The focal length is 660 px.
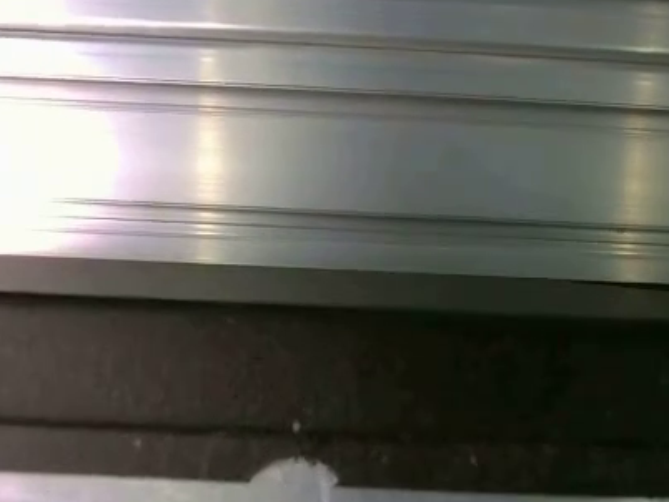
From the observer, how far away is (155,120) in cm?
21.1

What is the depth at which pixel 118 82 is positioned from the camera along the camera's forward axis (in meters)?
0.210

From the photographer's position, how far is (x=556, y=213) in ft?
0.669

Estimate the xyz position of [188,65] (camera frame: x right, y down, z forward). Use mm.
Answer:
(-45, -58, 208)

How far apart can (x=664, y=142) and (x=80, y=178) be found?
184 millimetres

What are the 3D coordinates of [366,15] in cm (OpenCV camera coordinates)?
(1.0, -7.3, 20.4)

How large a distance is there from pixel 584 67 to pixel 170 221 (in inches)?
5.49

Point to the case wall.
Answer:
(385, 369)

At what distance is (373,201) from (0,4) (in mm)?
129

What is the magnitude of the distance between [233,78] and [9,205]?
8.2cm

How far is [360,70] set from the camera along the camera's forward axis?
0.674 ft

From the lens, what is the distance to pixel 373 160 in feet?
0.681

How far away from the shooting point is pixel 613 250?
0.205 metres

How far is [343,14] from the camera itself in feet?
0.671

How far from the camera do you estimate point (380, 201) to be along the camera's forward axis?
0.207 meters
